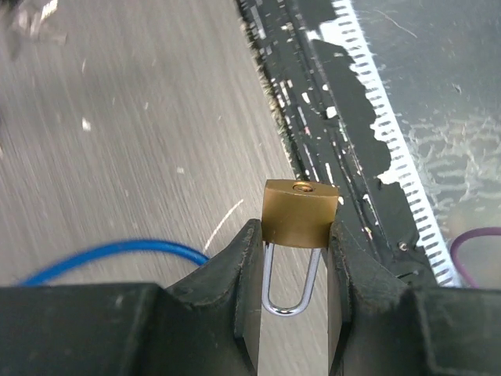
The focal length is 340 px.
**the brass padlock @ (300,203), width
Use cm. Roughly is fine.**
3 cm

